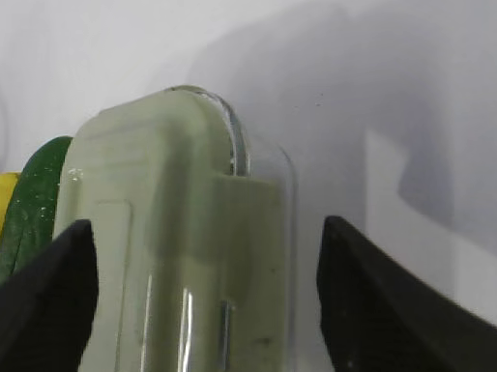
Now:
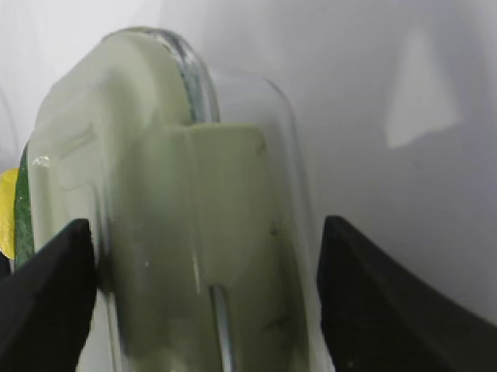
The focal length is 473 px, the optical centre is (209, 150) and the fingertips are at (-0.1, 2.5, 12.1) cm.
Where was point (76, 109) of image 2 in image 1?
[127, 139]
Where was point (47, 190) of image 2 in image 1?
[76, 201]
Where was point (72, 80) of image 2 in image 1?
[125, 114]
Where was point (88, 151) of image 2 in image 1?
[132, 176]
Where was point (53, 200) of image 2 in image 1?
[80, 210]
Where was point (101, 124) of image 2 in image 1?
[153, 158]
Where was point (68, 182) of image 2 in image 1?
[101, 197]
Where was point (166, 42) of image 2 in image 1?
[222, 106]
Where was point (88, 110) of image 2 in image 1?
[141, 143]
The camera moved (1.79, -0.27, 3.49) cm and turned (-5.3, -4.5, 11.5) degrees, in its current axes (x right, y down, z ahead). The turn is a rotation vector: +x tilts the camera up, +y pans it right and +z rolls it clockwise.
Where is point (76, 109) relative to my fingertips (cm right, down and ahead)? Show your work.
Same point in image 1: (127, 139)
Lens distortion: small
Without the rotation = (127, 139) rotated by (5.3, 4.5, -11.5) degrees = (159, 108)
Parallax in x = 159 - 76 = 83 px
Pixels from centre = 159 - 209 = -50 px
Depth = (focal length * move right - pixels from centre * move ahead) / parallax = (473 * 1.79 - (-50) * 3.49) / 83 = (846.67 - (-174.5)) / 83 = 1021.17 / 83 = 12.3 cm
Right of the camera = (x - centre x) * depth / focal length = (76 - 209) * 12.3 / 473 = -3.5 cm
Down from the camera = (y - centre y) * depth / focal length = (109 - 150) * 12.3 / 473 = -1.1 cm
From the fingertips = (right, down, depth) - fingertips = (-3.5, -1.1, 12.3) - (-0.1, 2.5, 12.1) = (-3.4, -3.6, 0.2) cm
Would closing now pinch that exact spot? no
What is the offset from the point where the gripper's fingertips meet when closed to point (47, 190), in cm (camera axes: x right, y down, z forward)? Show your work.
Same point in image 1: (76, 201)
Lens distortion: small
Without the rotation = (76, 201) rotated by (5.3, 4.5, -11.5) degrees = (124, 178)
Parallax in x = 124 - 47 = 77 px
Pixels from centre = 124 - 209 = -85 px
Depth = (focal length * move right - pixels from centre * move ahead) / parallax = (473 * 1.79 - (-85) * 3.49) / 77 = (846.67 - (-296.65)) / 77 = 1143.32 / 77 = 14.8 cm
Right of the camera = (x - centre x) * depth / focal length = (47 - 209) * 14.8 / 473 = -5.1 cm
Down from the camera = (y - centre y) * depth / focal length = (190 - 150) * 14.8 / 473 = 1.3 cm
From the fingertips = (right, down, depth) - fingertips = (-5.1, 1.3, 14.8) - (-0.1, 2.5, 12.1) = (-5.0, -1.2, 2.7) cm
Would closing now pinch that exact spot? no
